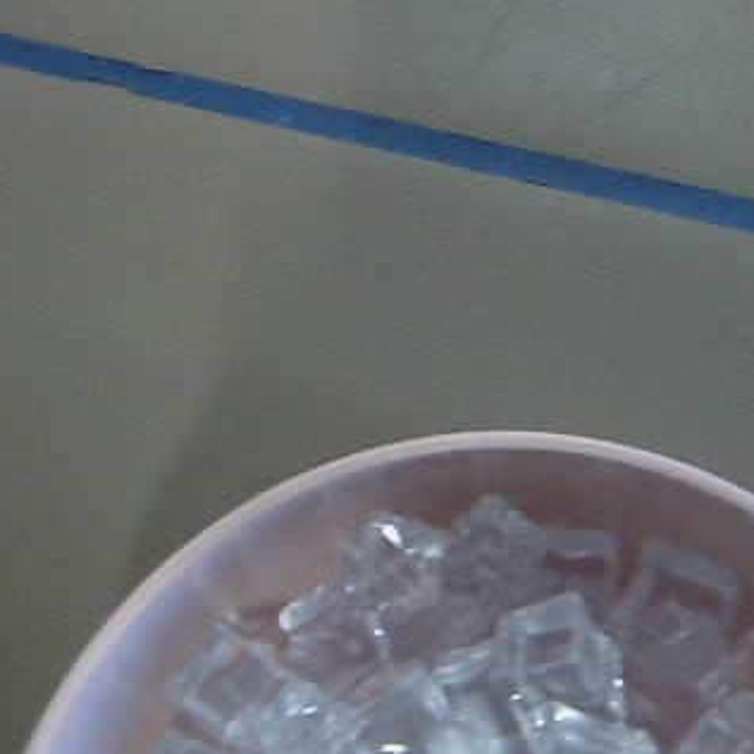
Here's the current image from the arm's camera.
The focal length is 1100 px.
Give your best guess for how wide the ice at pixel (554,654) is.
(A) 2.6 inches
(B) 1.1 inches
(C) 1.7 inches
(B)
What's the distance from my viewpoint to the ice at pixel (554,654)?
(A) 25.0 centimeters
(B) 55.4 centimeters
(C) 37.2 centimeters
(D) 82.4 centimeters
(A)
